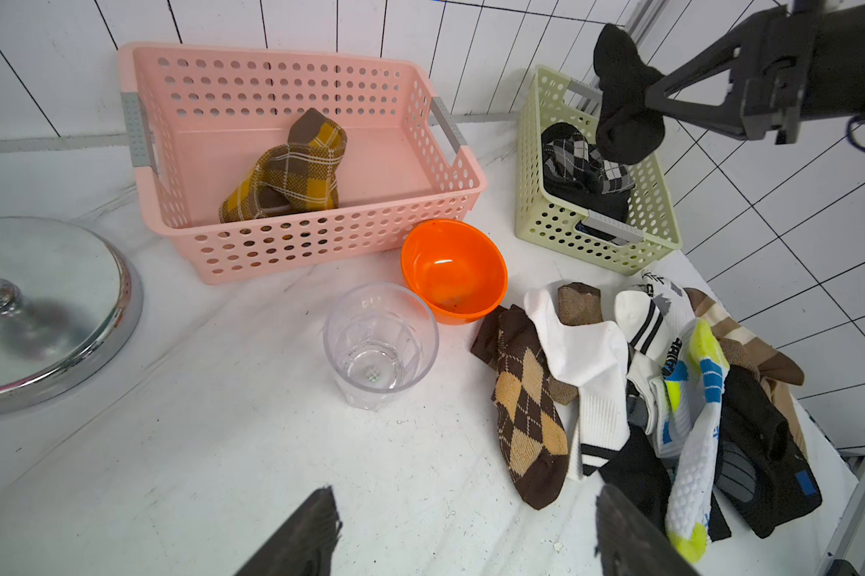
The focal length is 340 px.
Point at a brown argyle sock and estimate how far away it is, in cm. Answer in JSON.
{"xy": [530, 425], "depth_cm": 33.2}
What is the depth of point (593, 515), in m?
0.331
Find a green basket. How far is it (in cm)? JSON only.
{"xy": [547, 217], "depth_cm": 42.7}
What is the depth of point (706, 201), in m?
0.594
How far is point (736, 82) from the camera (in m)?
0.236
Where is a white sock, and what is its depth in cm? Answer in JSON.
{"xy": [584, 349], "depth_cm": 35.5}
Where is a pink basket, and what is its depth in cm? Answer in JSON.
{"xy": [214, 103], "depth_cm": 36.8}
